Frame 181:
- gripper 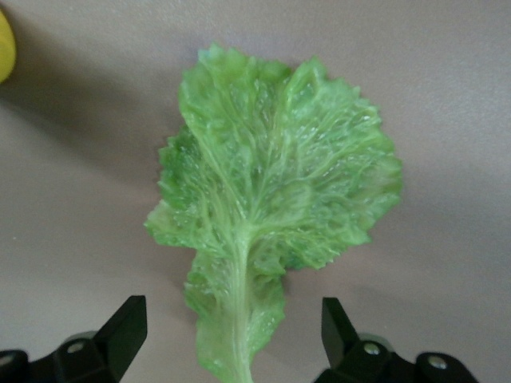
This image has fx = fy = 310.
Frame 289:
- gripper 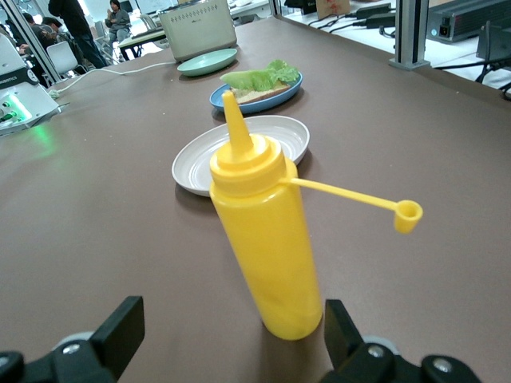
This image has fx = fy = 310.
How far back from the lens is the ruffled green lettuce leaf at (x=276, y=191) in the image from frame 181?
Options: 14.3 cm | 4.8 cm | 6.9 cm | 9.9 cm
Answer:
14.3 cm
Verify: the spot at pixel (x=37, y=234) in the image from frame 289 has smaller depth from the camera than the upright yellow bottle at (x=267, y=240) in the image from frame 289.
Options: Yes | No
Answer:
No
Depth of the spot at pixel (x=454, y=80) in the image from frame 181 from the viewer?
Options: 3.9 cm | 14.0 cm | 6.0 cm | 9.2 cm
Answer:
14.0 cm
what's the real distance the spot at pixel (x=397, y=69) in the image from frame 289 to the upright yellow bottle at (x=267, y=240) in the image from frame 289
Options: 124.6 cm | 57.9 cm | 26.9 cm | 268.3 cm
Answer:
57.9 cm
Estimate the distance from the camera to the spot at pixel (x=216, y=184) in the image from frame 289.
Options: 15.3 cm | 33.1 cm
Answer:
15.3 cm
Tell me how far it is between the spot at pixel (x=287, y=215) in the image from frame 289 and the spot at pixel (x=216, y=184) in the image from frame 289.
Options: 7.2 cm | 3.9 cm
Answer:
3.9 cm
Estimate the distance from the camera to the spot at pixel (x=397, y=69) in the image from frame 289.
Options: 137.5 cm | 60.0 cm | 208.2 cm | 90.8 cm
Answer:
60.0 cm
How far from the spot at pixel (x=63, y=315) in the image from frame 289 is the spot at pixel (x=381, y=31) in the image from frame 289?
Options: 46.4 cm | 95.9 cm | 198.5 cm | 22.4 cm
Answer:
95.9 cm
